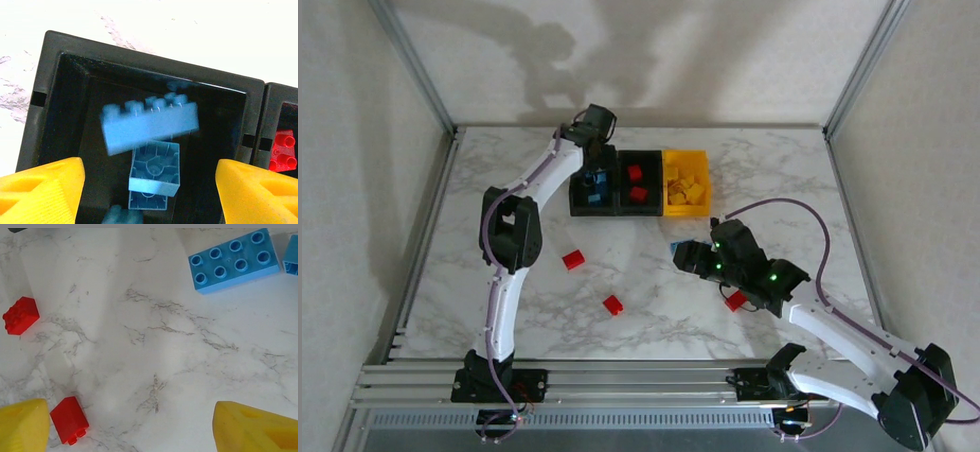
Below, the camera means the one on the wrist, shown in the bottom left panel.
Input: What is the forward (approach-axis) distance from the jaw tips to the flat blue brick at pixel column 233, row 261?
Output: about 0.135 m
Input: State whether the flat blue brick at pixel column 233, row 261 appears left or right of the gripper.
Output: right
